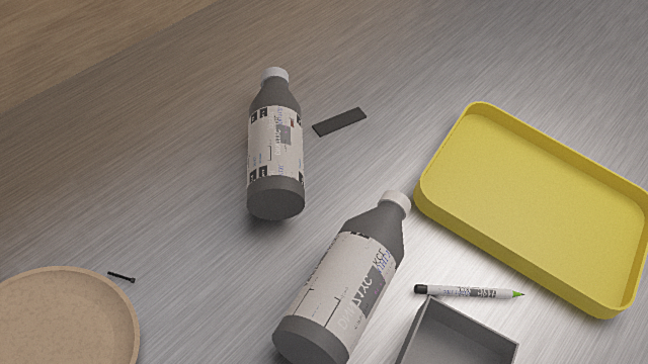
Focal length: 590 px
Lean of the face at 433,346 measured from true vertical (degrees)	90
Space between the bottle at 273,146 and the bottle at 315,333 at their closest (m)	0.040
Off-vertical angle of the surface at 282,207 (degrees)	0
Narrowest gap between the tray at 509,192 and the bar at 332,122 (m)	0.088
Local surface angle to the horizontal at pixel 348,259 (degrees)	17
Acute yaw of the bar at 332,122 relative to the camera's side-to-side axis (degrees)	35
